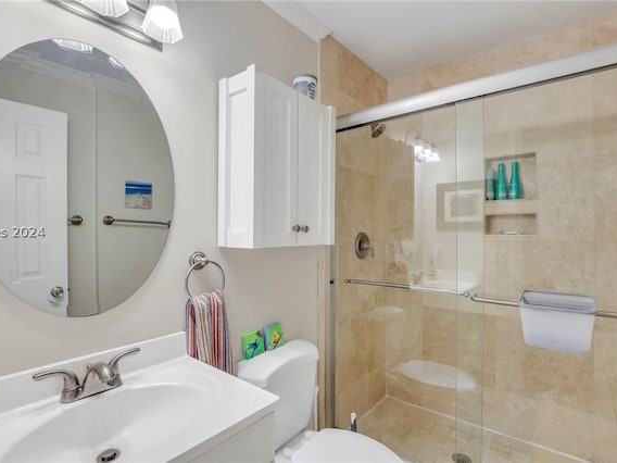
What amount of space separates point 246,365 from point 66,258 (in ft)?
2.46

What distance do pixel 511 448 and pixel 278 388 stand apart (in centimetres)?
152

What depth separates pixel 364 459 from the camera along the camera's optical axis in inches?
48.9

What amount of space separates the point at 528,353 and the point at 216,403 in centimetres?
184

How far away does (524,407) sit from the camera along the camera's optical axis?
1.97 m

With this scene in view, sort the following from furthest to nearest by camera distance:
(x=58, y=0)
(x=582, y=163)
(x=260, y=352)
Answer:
1. (x=582, y=163)
2. (x=260, y=352)
3. (x=58, y=0)

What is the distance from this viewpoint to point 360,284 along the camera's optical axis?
6.76 ft

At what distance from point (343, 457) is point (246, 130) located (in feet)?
4.10

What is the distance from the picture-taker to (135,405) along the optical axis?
0.97 metres

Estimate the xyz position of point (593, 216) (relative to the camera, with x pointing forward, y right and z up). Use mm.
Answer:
(1736, 1424, 74)

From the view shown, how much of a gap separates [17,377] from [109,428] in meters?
0.27

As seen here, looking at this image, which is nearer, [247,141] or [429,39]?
[247,141]

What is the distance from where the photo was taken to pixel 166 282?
1.17 m

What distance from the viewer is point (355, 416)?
6.26 ft

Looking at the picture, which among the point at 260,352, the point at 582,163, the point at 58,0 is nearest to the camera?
the point at 58,0

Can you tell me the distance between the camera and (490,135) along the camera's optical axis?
1.96 meters

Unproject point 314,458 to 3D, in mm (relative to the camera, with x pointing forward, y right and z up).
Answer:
(1230, 20, -822)

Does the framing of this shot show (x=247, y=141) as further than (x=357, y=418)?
No

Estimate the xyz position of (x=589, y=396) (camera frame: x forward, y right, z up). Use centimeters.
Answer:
(181, 146, -86)

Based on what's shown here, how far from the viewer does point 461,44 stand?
2097 mm

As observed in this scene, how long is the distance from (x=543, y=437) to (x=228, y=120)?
7.64ft

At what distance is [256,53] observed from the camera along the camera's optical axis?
152 centimetres

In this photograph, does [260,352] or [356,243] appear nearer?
[260,352]
